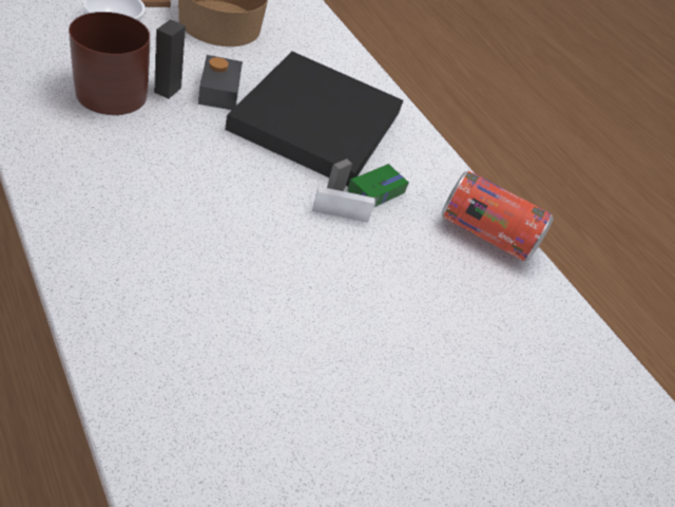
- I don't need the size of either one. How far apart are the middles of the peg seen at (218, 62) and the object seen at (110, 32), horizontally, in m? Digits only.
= 0.142
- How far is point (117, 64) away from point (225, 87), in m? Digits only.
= 0.147
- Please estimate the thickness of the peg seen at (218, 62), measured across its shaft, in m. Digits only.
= 0.025
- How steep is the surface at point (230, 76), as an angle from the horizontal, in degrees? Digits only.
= 1
